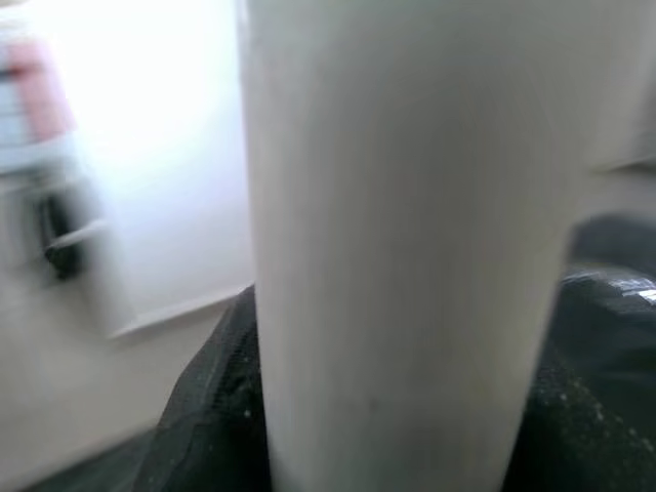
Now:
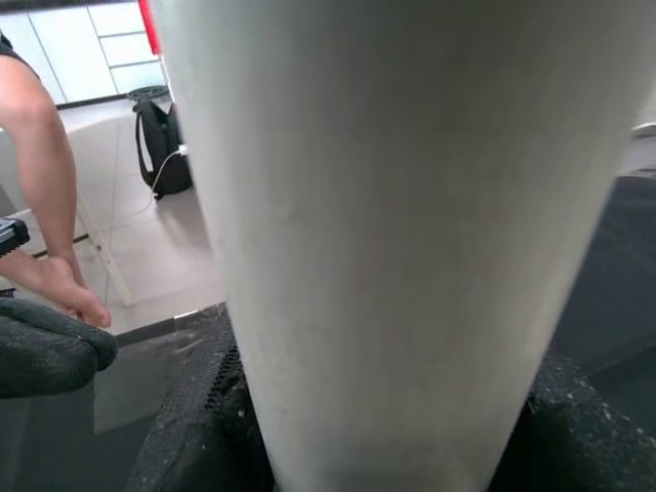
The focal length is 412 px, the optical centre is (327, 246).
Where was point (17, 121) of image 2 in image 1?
out of view
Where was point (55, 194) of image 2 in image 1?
out of view
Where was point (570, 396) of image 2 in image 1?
on the gripper
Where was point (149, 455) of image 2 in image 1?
on the gripper
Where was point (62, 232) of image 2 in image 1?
out of view
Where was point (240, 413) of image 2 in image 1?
on the gripper
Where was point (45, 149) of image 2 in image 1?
out of view
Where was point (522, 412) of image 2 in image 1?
on the gripper
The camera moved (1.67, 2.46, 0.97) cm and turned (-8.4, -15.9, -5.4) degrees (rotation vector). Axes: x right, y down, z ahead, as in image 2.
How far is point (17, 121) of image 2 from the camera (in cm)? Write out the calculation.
Same point in image 1: out of view, so can't triangulate
Estimated depth ~ 90.2 cm
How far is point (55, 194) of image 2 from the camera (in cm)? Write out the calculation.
Same point in image 1: out of view, so can't triangulate
Estimated depth ~ 98.0 cm
